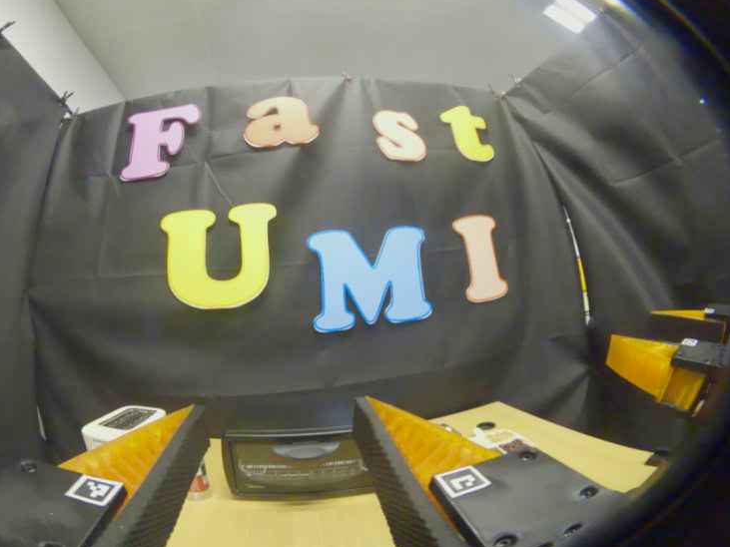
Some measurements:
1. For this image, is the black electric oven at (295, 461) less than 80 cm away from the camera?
Yes.
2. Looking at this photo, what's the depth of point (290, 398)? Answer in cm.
It's 84.0 cm away.
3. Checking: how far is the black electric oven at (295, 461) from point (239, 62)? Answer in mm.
Roughly 2383 mm.
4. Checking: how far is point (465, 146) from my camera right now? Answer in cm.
Its depth is about 117.7 cm.
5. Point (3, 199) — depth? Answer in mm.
468 mm or so.
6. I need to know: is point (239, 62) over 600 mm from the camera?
Yes.
